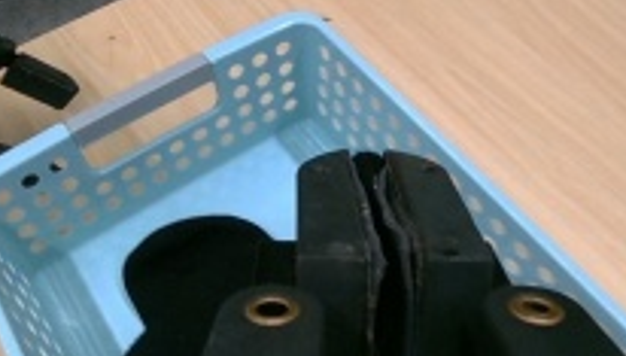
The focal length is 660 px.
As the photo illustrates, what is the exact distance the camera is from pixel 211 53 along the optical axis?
348 millimetres

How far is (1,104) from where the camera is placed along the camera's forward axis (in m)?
0.44

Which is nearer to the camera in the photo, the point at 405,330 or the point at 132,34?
the point at 405,330

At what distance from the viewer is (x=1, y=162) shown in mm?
312

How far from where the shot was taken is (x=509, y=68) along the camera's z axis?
446 millimetres

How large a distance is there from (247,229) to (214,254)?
22 millimetres

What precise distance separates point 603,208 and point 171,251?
24.7 centimetres

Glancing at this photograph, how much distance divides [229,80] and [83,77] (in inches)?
5.84

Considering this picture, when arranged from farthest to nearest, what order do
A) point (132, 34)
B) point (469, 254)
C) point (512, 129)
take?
1. point (132, 34)
2. point (512, 129)
3. point (469, 254)

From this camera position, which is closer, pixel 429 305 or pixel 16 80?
pixel 429 305

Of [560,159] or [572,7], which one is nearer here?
[560,159]

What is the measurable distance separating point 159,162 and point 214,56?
2.68 inches

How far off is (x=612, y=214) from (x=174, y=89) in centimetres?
25.7

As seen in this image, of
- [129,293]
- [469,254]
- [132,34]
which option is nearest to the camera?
[469,254]

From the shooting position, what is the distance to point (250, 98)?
379mm

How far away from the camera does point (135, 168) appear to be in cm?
35.9

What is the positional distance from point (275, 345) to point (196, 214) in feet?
1.07

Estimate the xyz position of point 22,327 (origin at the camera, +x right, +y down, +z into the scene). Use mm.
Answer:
(-125, 64, 285)

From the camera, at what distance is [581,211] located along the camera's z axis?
0.39 m

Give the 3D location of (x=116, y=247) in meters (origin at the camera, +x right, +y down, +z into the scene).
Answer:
(-0.112, 0.040, 0.376)

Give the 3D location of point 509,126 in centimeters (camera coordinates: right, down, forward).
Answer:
(12.4, -3.3, 41.9)

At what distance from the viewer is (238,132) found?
15.40 inches

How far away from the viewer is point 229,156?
1.318ft
